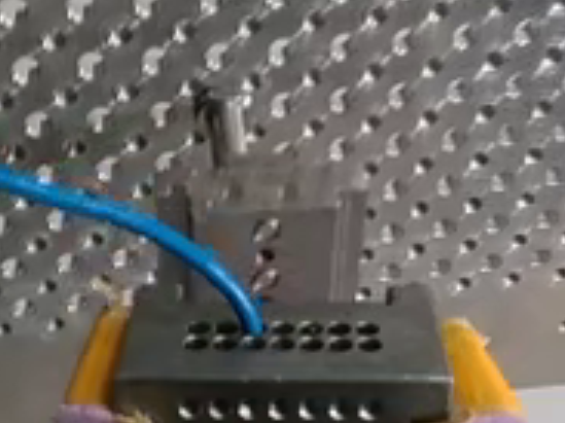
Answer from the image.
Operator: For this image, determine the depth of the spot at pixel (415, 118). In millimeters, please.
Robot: 318
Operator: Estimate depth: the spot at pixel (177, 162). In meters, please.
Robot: 0.316
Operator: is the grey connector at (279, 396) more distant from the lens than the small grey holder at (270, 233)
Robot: No
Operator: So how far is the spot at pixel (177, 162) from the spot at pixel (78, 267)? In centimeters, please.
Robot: 5.9
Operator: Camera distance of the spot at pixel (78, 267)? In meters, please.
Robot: 0.339
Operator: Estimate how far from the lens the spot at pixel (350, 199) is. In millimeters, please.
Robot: 192
